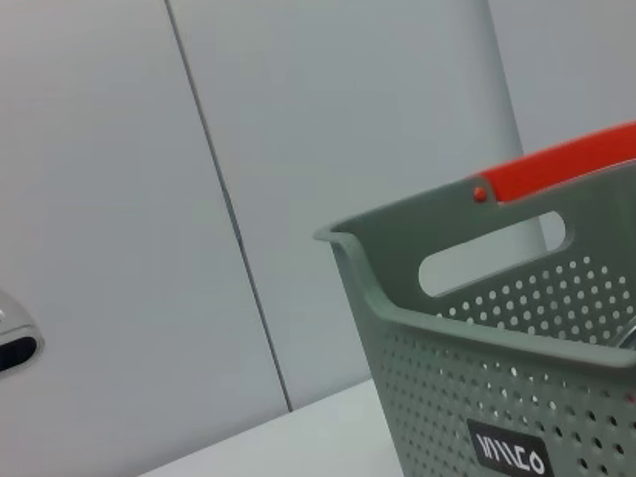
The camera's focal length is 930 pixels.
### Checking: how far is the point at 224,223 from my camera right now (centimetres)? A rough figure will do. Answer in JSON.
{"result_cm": 85}

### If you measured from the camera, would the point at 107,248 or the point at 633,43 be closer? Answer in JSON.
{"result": "point at 633,43"}

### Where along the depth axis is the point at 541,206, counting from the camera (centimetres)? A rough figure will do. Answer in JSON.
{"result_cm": 59}

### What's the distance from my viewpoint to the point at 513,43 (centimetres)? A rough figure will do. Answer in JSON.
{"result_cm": 87}

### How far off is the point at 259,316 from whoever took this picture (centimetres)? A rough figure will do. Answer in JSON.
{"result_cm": 87}

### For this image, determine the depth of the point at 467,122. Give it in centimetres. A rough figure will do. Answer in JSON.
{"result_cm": 91}

